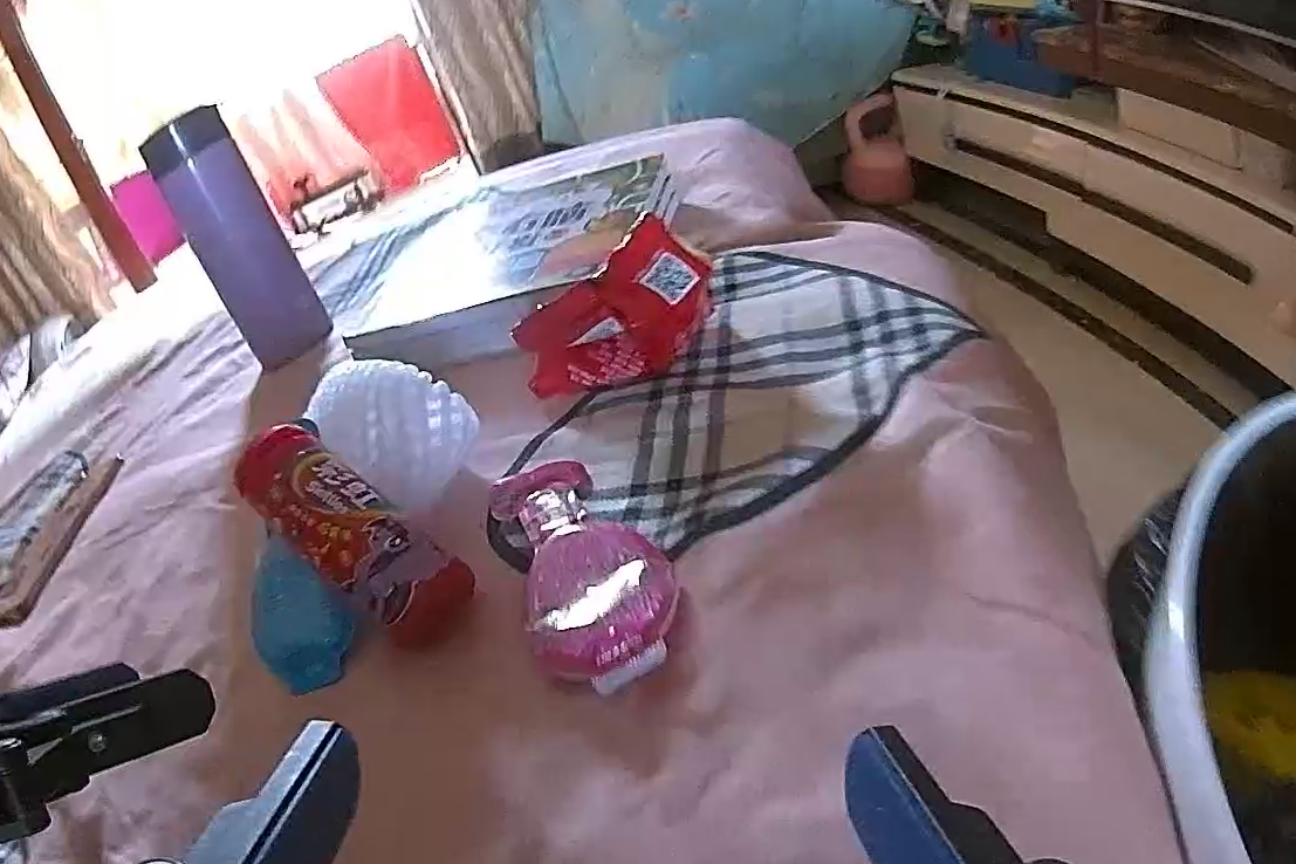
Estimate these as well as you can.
Question: What width must the gripper clear to close on the crumpled red wrapper at (619, 307)?
Answer: roughly 0.044 metres

Question: How far away does the white bin at (1193, 670) sit from the point where this was shot?
Answer: That's 0.098 metres.

Question: Which has the larger depth value, the TV cabinet at (1170, 201) or the pink brush at (596, 600)?
Answer: Farther: the TV cabinet

Question: What depth does the camera see the red snack tube at (350, 529) at?
Answer: Depth: 0.204 metres.

